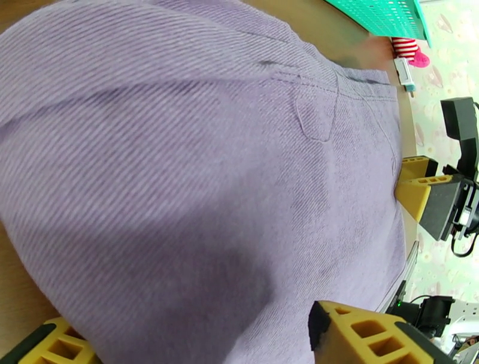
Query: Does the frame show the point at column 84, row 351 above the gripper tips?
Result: no
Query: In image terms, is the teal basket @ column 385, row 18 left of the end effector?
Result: no
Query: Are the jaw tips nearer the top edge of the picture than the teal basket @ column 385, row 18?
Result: no
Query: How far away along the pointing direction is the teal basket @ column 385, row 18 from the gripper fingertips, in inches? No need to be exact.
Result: 8 inches
